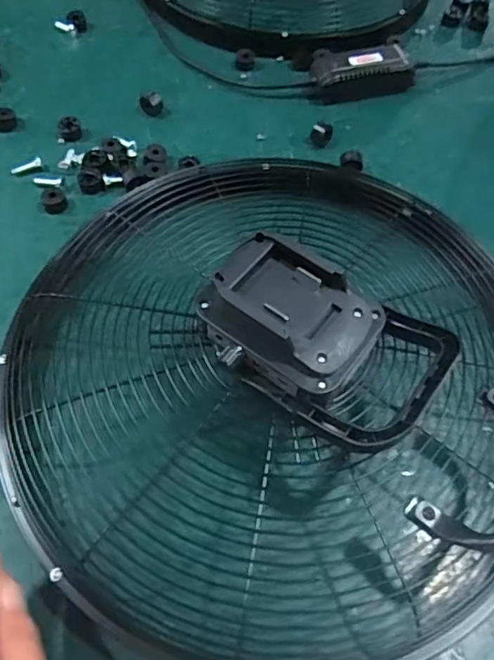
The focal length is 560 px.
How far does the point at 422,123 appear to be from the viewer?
2.256 ft

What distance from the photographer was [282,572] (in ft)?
1.33

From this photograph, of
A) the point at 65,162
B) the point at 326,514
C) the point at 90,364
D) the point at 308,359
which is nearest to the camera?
the point at 308,359

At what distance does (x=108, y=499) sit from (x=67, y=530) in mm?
35

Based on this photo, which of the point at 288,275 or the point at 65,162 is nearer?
the point at 288,275

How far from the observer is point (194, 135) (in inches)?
25.63

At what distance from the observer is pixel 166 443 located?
45.4 centimetres

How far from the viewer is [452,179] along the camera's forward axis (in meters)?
0.64

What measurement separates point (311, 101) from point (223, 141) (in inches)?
5.25

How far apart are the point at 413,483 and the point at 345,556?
0.265 feet

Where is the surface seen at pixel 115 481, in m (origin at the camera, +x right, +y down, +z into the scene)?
(-0.101, 0.115, 0.436)

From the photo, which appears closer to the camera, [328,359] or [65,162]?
[328,359]

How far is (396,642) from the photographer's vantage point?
384mm

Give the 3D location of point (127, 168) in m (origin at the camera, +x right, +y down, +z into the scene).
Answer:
(-0.128, -0.173, 0.592)

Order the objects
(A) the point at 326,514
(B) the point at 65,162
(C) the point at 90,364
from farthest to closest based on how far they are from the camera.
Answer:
(B) the point at 65,162 → (C) the point at 90,364 → (A) the point at 326,514

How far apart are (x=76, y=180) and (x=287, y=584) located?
17.21 inches

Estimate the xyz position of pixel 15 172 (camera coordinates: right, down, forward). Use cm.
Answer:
(-24.8, -16.9, 59.2)

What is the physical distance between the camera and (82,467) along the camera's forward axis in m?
0.44

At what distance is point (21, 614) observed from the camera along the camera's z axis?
0.33 meters

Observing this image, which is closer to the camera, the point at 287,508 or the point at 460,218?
the point at 287,508

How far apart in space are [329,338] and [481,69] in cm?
57.7

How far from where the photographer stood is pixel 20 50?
2.353 feet

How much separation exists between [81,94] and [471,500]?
611 millimetres
